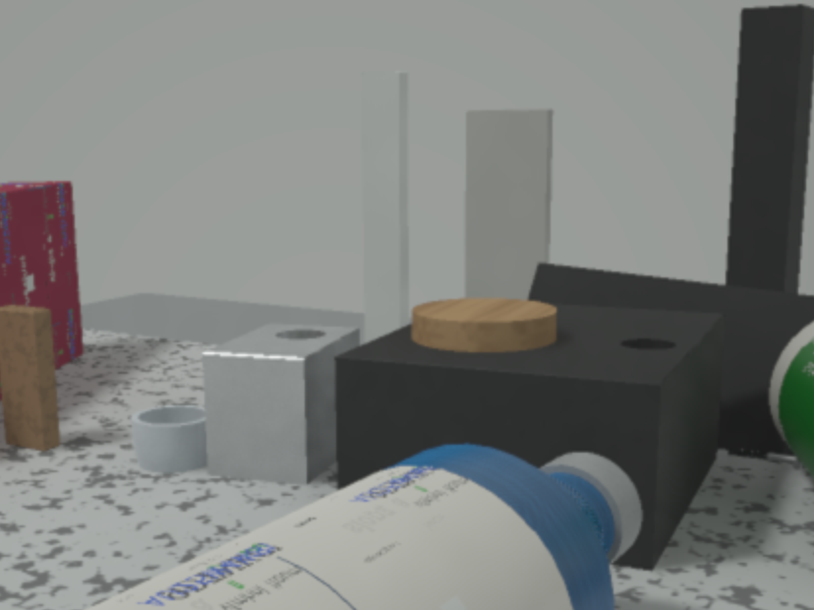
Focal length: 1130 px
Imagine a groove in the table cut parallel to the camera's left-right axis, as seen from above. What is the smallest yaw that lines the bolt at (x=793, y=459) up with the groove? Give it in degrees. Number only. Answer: 27
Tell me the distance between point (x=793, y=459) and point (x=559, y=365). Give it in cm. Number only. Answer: 13.5
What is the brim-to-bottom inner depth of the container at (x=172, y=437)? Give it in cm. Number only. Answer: 1.7
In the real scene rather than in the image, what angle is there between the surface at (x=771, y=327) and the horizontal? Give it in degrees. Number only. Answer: 68
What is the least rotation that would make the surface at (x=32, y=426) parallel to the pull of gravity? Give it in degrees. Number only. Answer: 0
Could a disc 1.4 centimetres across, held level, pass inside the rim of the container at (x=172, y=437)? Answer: yes
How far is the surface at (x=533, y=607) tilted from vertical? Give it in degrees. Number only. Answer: 25
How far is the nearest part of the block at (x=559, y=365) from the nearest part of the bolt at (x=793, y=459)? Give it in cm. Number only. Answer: 0.4
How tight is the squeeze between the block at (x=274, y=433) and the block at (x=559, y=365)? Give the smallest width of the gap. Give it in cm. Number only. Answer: 2.8
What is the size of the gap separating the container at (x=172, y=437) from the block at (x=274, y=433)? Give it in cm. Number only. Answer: 0.4
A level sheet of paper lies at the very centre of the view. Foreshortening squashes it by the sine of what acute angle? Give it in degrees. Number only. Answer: 9
